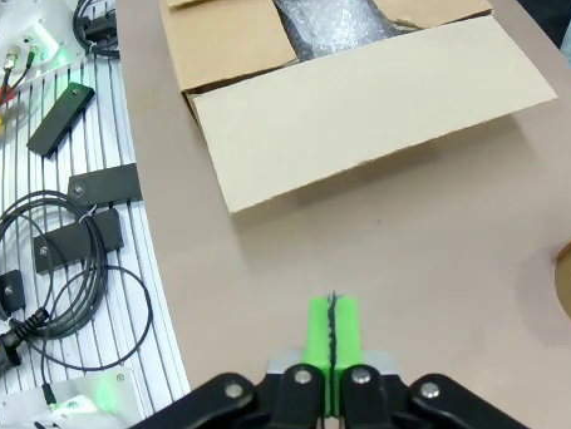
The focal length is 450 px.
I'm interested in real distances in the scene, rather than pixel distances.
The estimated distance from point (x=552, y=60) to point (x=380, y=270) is 40 cm.
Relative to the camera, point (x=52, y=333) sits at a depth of 57 cm.
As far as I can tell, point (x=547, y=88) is 39 cm from the camera.
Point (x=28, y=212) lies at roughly 66 cm from the camera.
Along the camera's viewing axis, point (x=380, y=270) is 44 cm out.
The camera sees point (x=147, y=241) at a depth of 63 cm.
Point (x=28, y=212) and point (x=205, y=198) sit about 39 cm from each other.
